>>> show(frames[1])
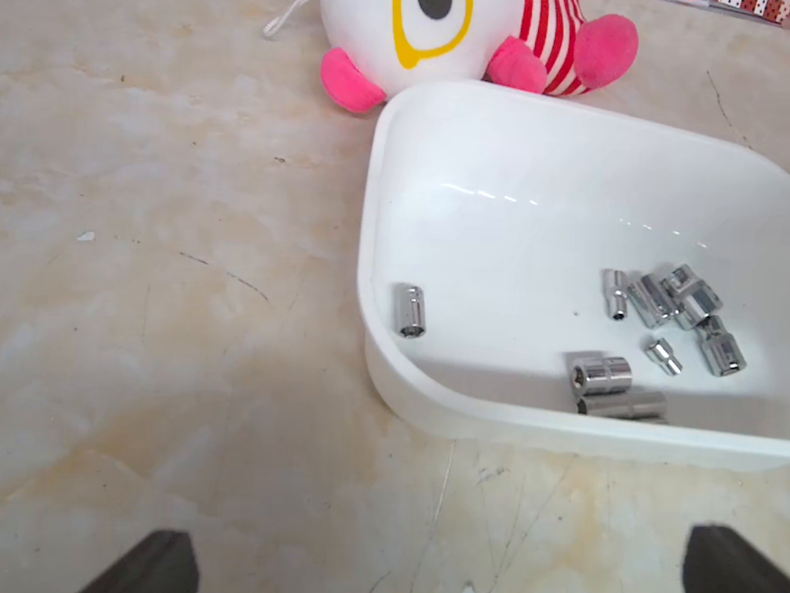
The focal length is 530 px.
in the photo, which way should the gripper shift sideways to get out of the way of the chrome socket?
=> left
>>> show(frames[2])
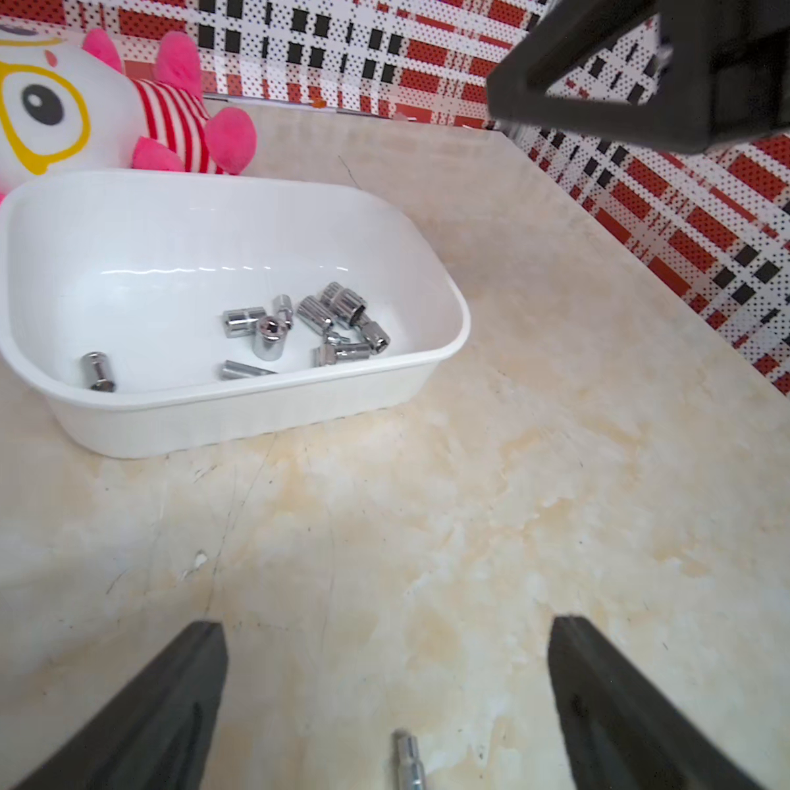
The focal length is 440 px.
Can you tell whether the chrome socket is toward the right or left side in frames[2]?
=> left
